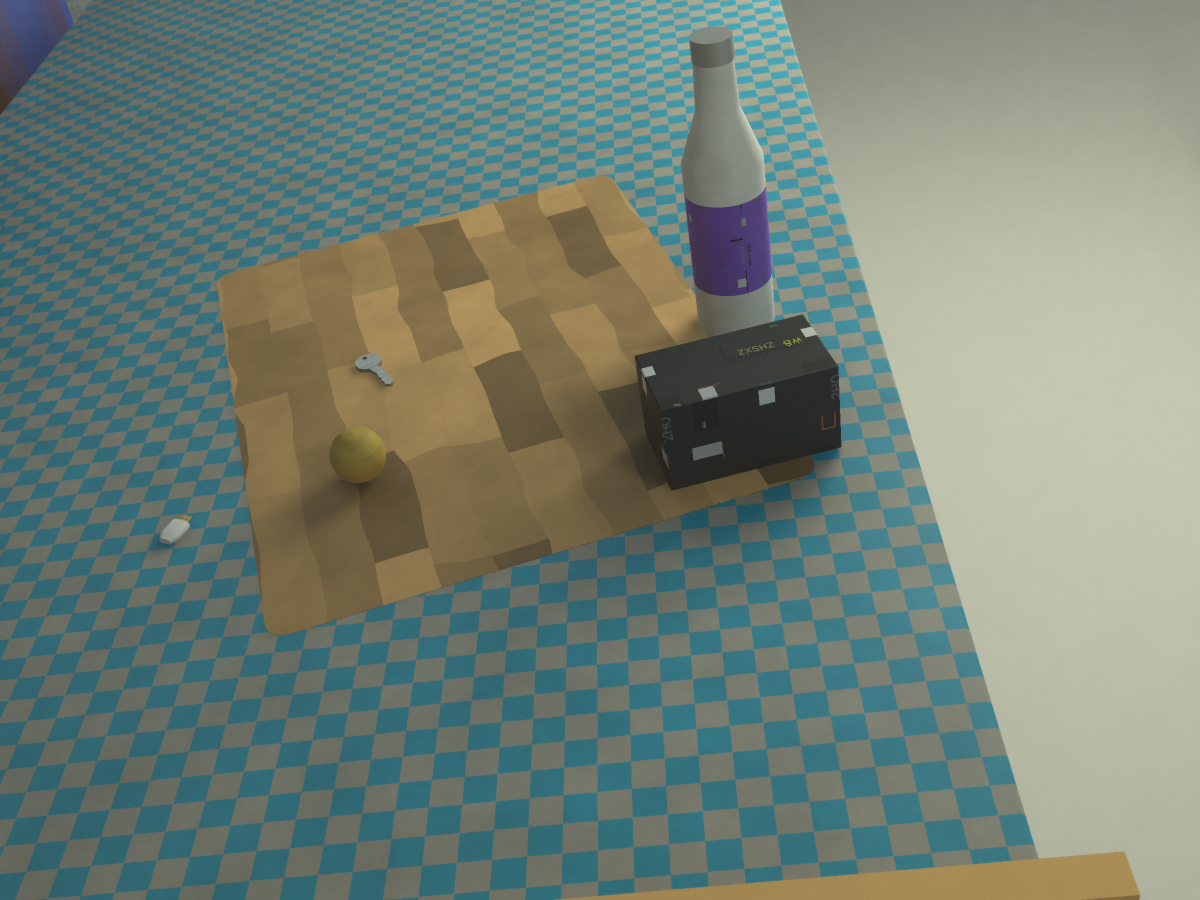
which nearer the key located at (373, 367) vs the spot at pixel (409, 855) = the spot at pixel (409, 855)
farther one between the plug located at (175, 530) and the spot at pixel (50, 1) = the spot at pixel (50, 1)
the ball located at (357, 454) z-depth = 0.950 m
